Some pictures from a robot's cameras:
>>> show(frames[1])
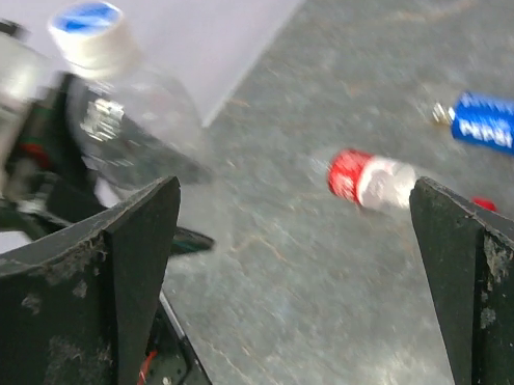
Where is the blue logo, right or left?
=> Left.
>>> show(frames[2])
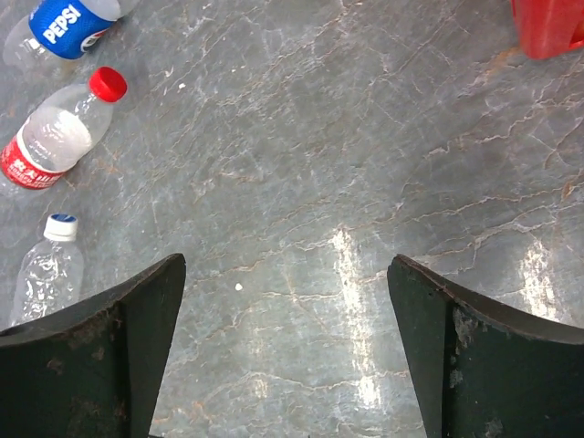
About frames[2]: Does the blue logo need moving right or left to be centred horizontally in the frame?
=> Right.
